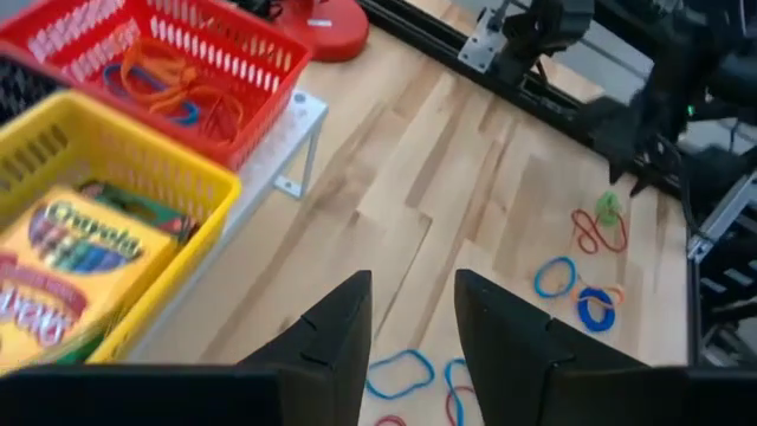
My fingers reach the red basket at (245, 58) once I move eleven centimetres to the left, seven centimetres up and twenty-two centimetres forward.
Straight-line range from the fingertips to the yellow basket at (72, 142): twenty-three centimetres.
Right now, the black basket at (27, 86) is twenty-six centimetres from the gripper tips.
